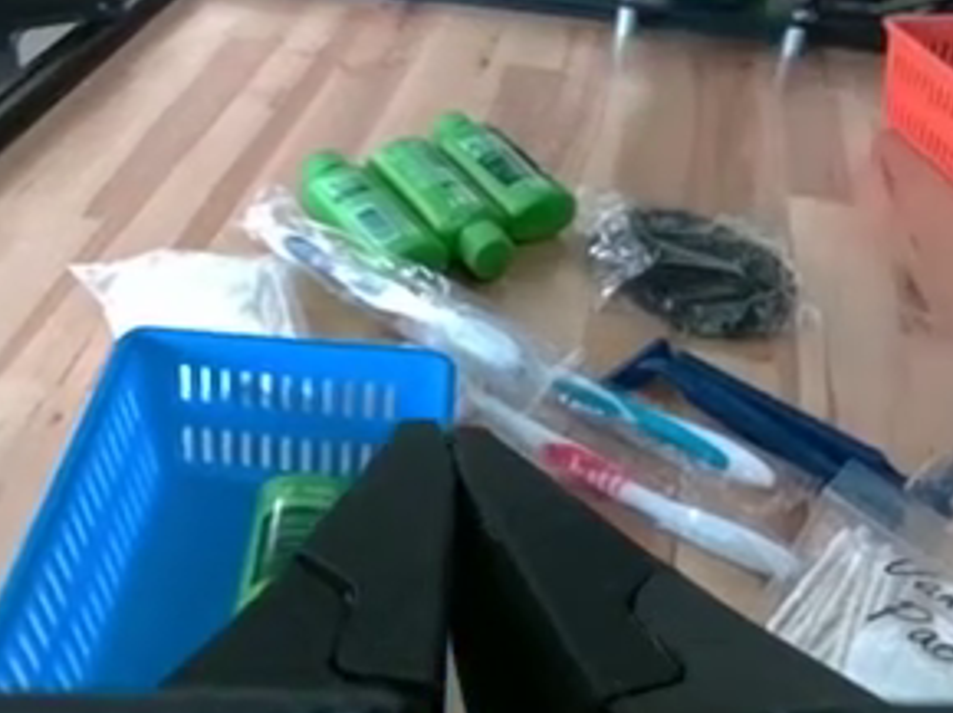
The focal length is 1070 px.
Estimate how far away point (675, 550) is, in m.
0.362
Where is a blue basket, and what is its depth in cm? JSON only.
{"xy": [221, 412], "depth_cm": 37.1}
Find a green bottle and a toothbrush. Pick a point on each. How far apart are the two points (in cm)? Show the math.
Green bottle: pixel (534, 205), depth: about 49.9 cm
Toothbrush: pixel (731, 543), depth: about 35.7 cm
Gap across the image: about 13.4 cm
Depth gap = 49.9 - 35.7 = 14.2 cm
Distance = sqrt(gap across the image^2 + depth gap^2) = sqrt(13.4^2 + 14.2^2) = 19.5 cm
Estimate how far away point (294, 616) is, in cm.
6.6
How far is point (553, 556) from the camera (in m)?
0.075
